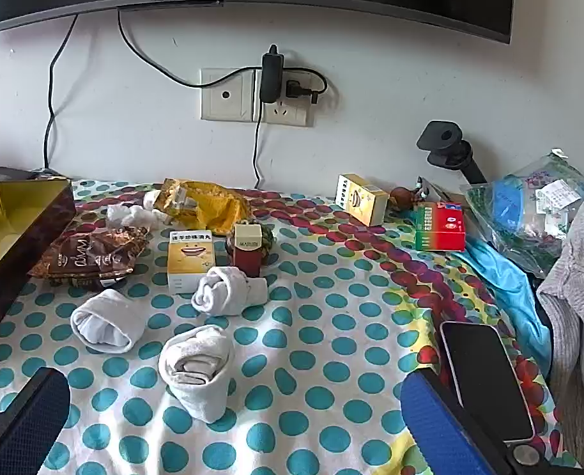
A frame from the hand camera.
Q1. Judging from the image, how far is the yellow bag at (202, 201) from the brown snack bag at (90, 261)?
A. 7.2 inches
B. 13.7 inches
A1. A

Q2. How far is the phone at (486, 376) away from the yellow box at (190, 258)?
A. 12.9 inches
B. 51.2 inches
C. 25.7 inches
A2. A

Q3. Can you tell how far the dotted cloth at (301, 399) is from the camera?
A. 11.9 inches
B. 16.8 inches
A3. A

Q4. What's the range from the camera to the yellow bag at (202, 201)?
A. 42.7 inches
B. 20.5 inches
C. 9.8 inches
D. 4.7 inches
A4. B

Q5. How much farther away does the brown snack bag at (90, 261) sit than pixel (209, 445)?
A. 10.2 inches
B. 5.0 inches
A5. B

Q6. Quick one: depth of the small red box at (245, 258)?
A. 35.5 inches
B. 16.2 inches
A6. B

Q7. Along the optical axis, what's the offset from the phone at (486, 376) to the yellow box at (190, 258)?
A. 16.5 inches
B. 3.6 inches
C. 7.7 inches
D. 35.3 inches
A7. B

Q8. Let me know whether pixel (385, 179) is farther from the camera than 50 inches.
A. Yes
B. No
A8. B

